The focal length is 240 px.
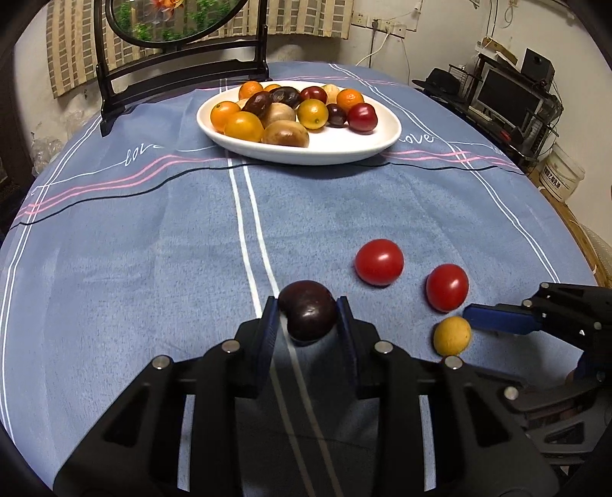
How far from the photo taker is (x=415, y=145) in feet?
0.920

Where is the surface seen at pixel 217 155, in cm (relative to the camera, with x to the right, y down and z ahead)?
(-9.0, -9.0, 21.8)

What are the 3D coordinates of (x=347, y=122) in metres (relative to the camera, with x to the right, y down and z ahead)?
(0.056, -0.163, 0.287)

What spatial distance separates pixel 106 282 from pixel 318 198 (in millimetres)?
185

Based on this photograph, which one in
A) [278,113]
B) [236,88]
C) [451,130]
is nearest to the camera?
[278,113]

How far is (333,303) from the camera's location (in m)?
0.114

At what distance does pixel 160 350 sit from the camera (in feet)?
0.356

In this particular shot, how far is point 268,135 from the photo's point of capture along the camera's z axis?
200 mm

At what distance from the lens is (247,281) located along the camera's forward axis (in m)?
0.144

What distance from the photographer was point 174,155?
8.09 inches

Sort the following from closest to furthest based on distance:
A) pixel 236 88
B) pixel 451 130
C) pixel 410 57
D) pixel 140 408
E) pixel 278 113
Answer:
pixel 140 408 → pixel 278 113 → pixel 236 88 → pixel 451 130 → pixel 410 57

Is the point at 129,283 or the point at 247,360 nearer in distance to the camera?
the point at 247,360

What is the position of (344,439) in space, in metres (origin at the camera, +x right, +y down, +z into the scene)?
(0.020, 0.103, 0.090)

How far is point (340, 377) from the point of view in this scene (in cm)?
11.3

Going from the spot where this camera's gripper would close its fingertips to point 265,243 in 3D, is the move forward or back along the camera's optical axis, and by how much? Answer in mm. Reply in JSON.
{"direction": "forward", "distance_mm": 35}

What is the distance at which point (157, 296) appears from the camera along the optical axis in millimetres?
129

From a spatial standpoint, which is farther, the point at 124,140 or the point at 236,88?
the point at 236,88

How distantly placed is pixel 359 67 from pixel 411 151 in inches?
19.03

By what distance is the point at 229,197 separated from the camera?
0.607 ft

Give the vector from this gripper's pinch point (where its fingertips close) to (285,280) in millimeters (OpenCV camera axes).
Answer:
(-13, -11, 18)

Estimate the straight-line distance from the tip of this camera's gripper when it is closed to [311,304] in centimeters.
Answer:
2.3

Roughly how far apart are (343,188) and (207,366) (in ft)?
0.592

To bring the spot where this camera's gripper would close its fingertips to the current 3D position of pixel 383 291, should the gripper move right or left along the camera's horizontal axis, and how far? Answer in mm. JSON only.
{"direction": "right", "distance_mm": 52}

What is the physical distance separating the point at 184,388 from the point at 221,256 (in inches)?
4.02

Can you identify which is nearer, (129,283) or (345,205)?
(129,283)

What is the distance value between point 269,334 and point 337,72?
60.3 centimetres

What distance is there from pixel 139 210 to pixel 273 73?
474 mm
